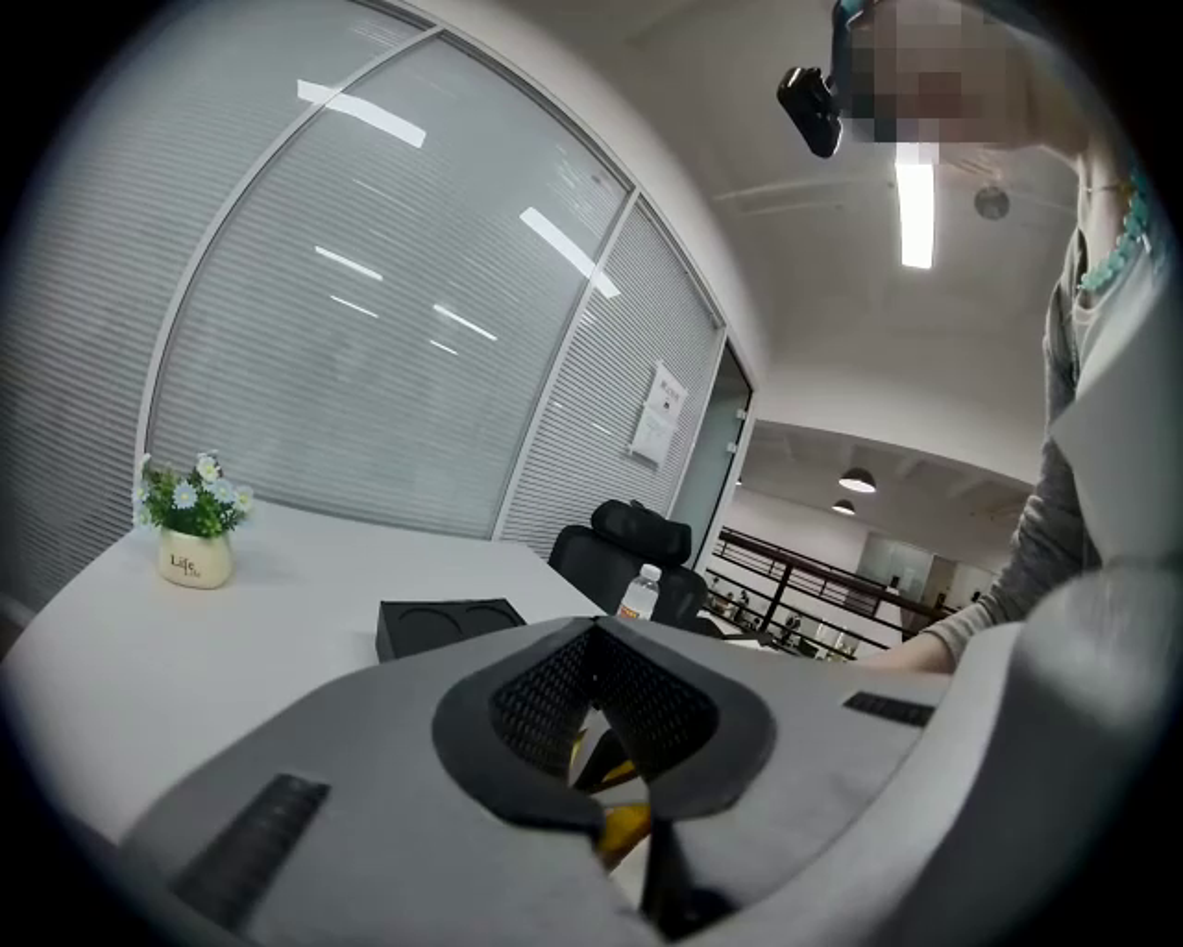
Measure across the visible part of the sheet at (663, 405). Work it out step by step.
True size: about 48.4 cm
Edge pixels: (646, 459), (673, 376)
Size in the image = sqrt((673 - 646)^2 + (459 - 376)^2) = 87 px
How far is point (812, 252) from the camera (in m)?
1.663
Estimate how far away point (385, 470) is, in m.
0.697
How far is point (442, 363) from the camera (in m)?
0.734
